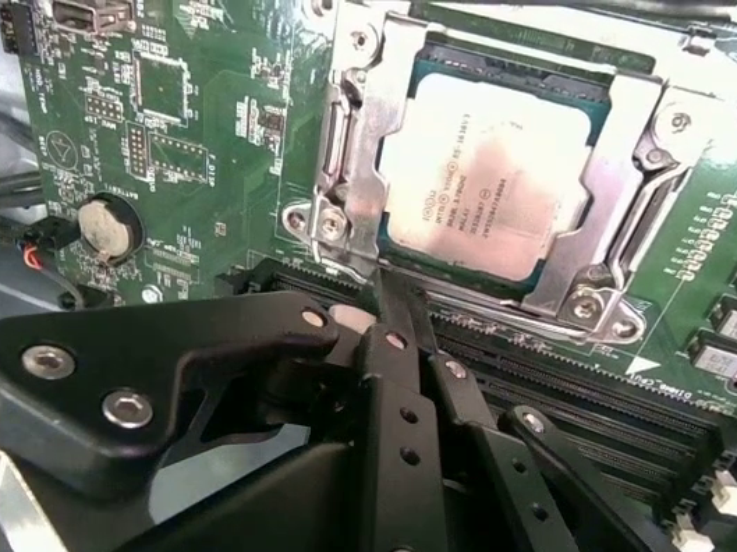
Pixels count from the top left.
**Pushing it toward the image centre, which direction does the processor socket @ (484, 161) go: right or left?
1. left 2. right**
1.

**Which half of the photo should I crop off to remove the processor socket, left or right?
1. right 2. left**
1.

